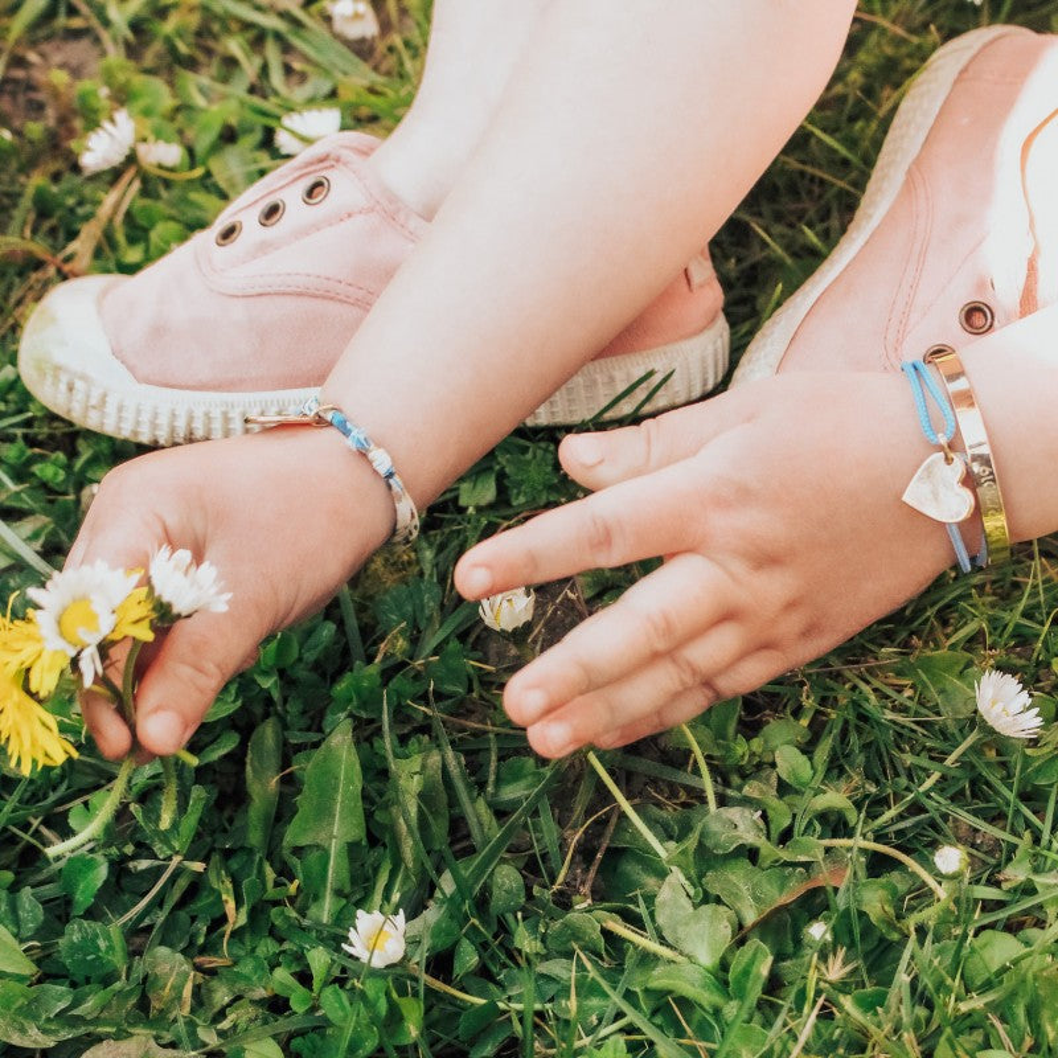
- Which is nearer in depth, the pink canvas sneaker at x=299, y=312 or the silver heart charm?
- The nearer one is the silver heart charm.
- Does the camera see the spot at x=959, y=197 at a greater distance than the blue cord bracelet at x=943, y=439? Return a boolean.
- True
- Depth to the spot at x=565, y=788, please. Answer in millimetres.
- Around 382 mm.
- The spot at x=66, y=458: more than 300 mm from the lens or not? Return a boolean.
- True
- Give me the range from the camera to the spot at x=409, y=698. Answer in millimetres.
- Close to 390 mm.
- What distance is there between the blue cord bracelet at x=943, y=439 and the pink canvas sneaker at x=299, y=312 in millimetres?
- About 152 mm.
